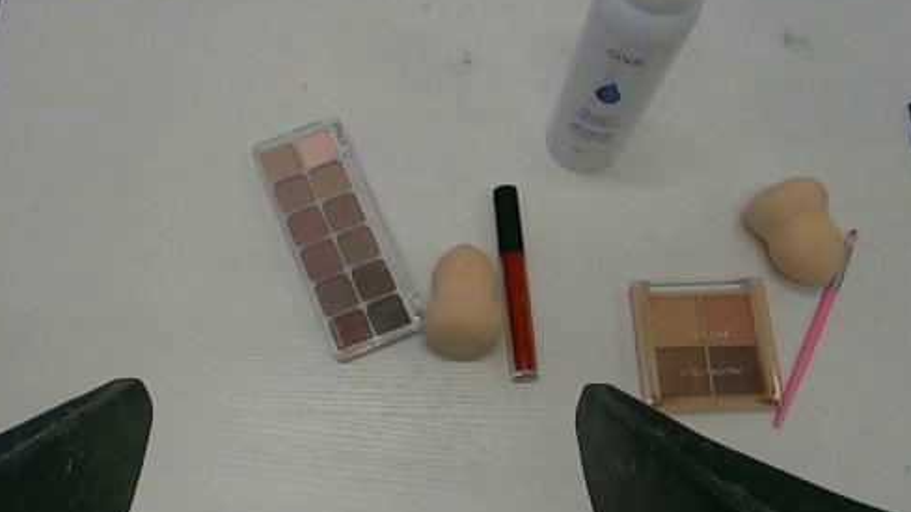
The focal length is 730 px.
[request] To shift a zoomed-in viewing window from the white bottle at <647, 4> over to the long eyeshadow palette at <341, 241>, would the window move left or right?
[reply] left
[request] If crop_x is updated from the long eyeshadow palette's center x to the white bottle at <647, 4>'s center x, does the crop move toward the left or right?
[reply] right
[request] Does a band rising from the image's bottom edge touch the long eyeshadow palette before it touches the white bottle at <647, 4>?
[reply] yes
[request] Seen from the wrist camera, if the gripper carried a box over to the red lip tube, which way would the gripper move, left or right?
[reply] right
